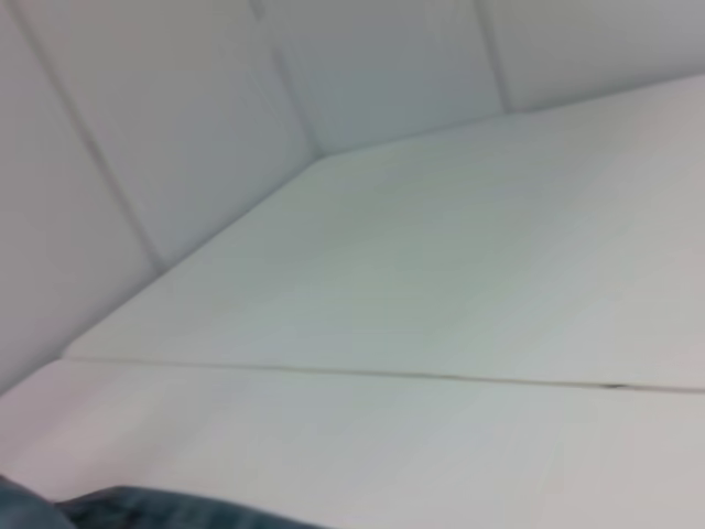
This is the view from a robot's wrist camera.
- distant one of point 228,89, point 413,356: point 228,89
- point 529,355-point 126,56 closer to camera: point 529,355
- depth margin point 188,271 over point 329,433: 507 millimeters
- sensor-to-point 386,420 distance: 469 millimeters
- distance from point 188,271 to point 329,433: 568 millimeters
